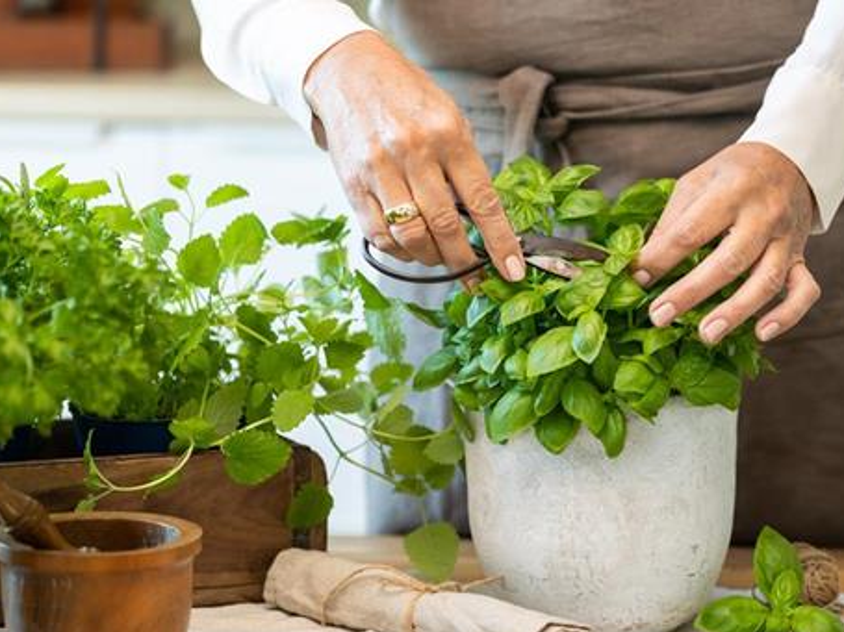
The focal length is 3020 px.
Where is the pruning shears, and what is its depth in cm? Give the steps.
Position in the image: (533, 256)
Edges: (370, 265), (605, 252)
Apparent span = √((605 - 370)² + (265 - 252)²) = 235 px
Physical span ≈ 15.5 cm
Distance from the camera = focal length · physical span / apparent span = 3020 · 15.5 / 235 = 199.2 cm
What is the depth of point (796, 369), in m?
2.433
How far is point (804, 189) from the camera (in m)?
2.140
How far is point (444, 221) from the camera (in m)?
2.004
